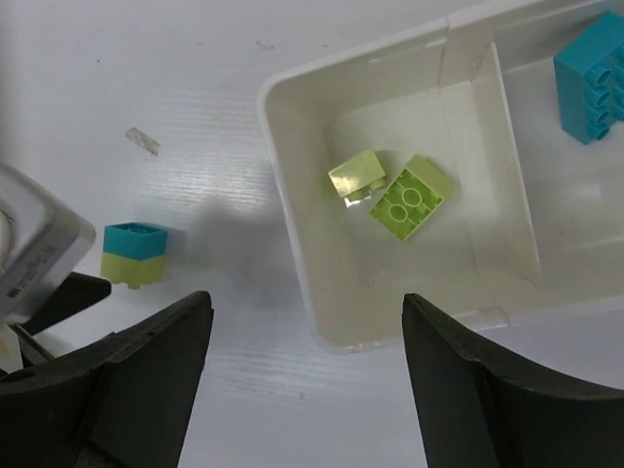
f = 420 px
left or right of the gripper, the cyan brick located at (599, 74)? Right.
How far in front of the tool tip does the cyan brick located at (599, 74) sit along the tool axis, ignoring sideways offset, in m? 0.109 m.
